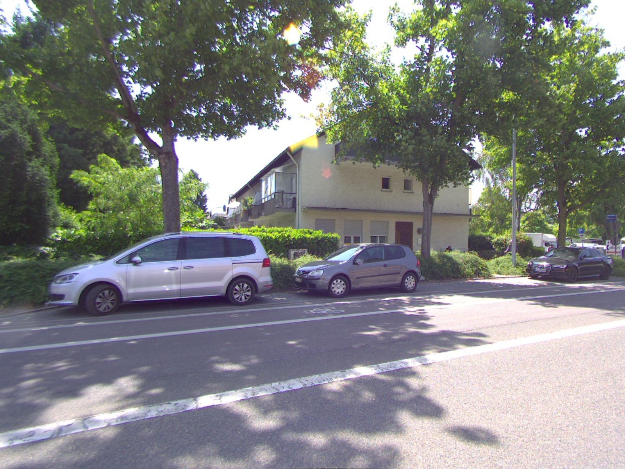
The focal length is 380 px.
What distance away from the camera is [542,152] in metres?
18.2

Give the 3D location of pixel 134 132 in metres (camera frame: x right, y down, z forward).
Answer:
(-5.23, -2.89, 11.71)

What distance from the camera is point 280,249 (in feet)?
55.5

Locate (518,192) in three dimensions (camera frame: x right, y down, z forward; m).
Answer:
(15.55, -3.05, 28.07)

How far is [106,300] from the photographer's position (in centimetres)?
829

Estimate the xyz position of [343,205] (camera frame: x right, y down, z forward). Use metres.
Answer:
(1.90, -1.67, 22.99)

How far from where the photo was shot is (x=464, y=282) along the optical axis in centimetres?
1387

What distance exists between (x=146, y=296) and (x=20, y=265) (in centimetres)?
385

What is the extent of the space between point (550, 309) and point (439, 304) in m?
2.30

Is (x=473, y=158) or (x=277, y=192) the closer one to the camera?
(x=277, y=192)

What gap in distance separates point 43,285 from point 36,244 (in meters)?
4.37

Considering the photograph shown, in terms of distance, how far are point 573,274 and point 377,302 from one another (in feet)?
43.5

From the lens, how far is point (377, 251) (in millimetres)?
13038

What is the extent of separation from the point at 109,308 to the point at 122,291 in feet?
1.76

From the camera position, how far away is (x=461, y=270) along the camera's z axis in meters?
15.9

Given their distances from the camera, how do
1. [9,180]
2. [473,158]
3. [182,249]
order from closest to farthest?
[182,249] < [9,180] < [473,158]

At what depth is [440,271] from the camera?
15394mm

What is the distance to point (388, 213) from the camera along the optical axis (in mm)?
24140

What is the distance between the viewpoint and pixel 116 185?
15758mm

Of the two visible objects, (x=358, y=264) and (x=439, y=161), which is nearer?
(x=358, y=264)

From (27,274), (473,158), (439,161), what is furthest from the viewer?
(473,158)

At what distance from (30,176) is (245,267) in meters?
8.53

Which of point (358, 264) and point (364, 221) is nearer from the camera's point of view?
point (358, 264)
